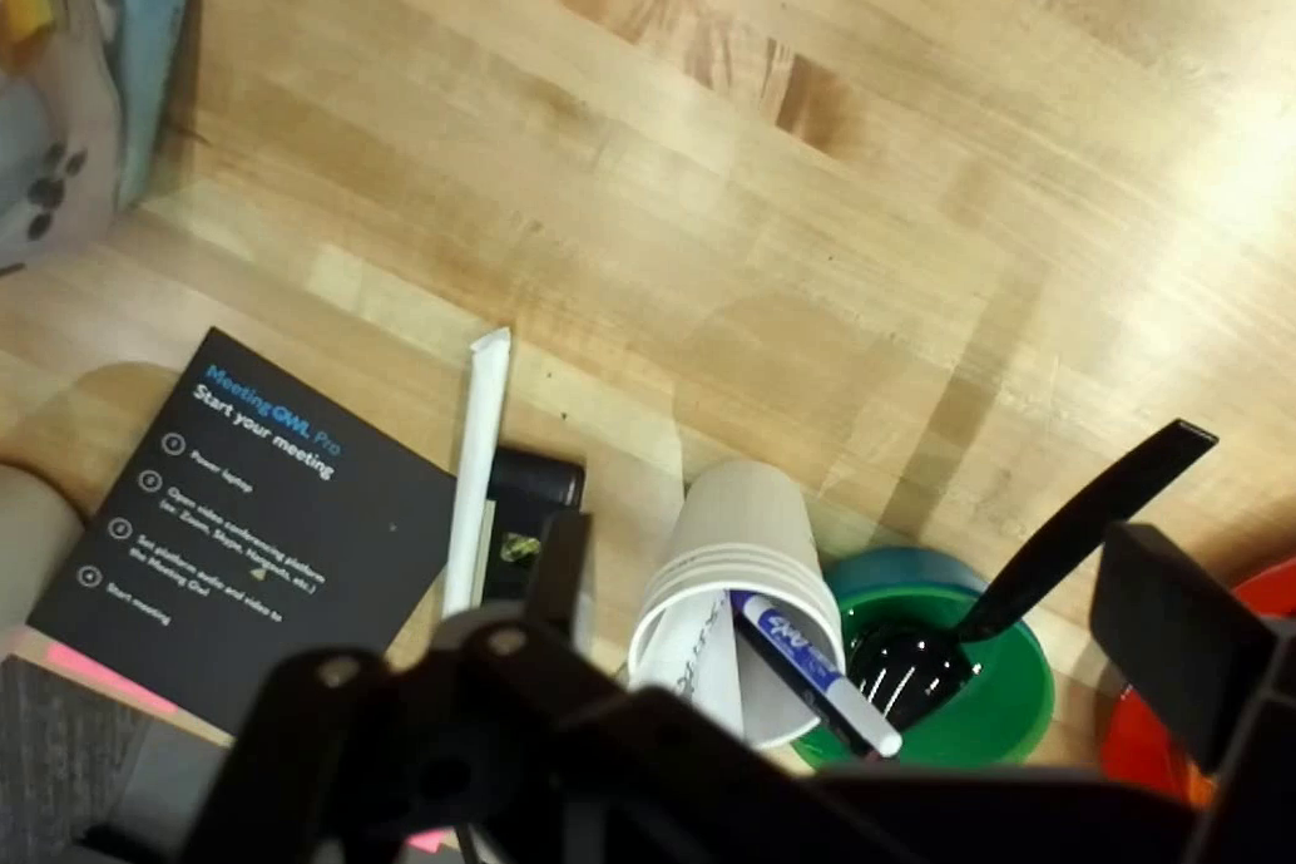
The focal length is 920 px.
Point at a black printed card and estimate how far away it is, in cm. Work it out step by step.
Location: (258, 553)
Endpoints: (169, 699), (348, 413)
Size in pixels = sqrt((348 - 169)^2 + (699 - 413)^2) = 337 px
Actual size: about 16.6 cm
Depth = focal length * actual size / size in pixels = 920 * 16.6 / 337 = 45.3 cm
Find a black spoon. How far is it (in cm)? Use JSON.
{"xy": [910, 672], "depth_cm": 41.2}
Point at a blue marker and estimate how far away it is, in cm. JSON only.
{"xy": [771, 635], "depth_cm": 33.9}
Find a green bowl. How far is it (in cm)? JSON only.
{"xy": [915, 584], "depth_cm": 37.9}
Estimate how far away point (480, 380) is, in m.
0.391
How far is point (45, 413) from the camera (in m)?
0.441
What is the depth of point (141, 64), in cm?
33.2
